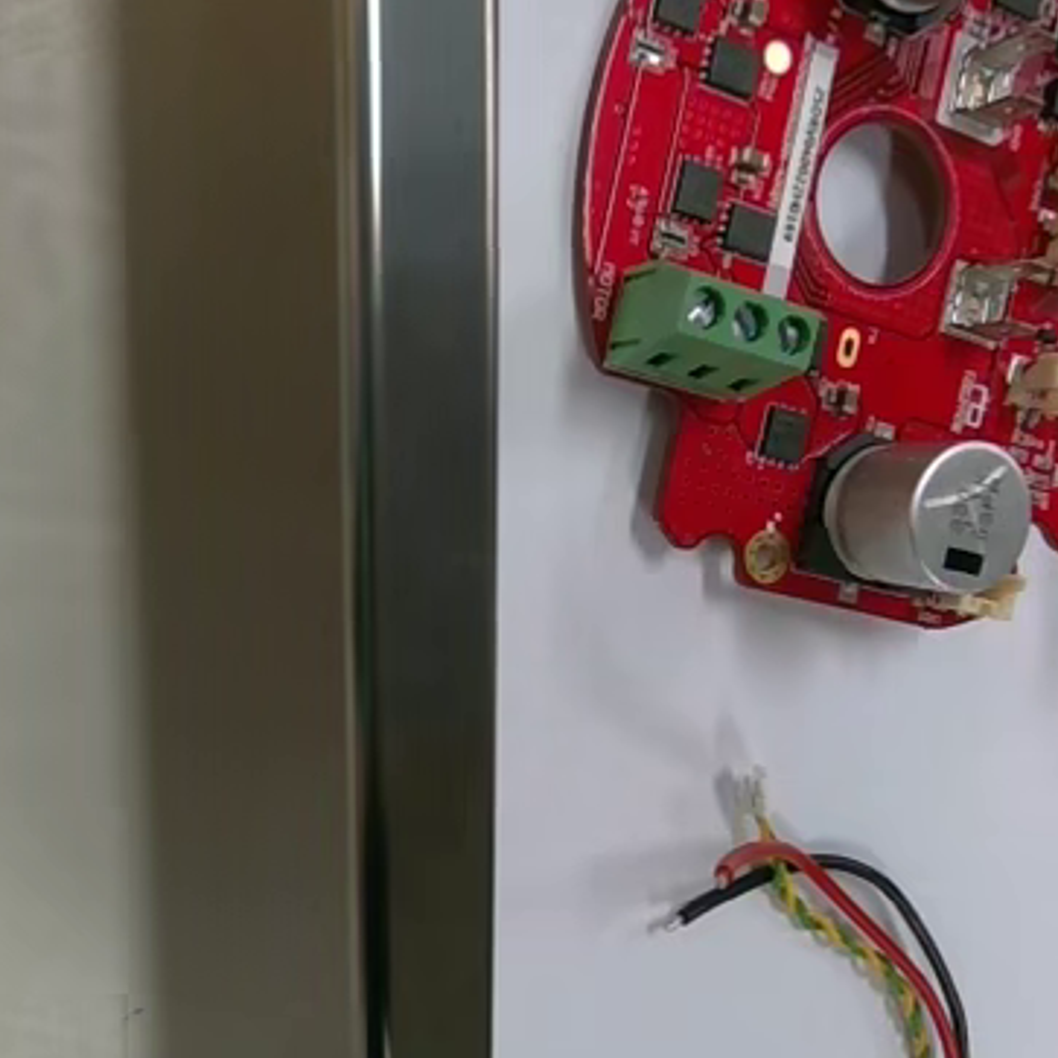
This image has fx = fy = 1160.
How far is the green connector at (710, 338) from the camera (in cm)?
13.5
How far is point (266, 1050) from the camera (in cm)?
13.3
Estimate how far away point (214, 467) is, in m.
0.12
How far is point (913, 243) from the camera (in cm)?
15.8
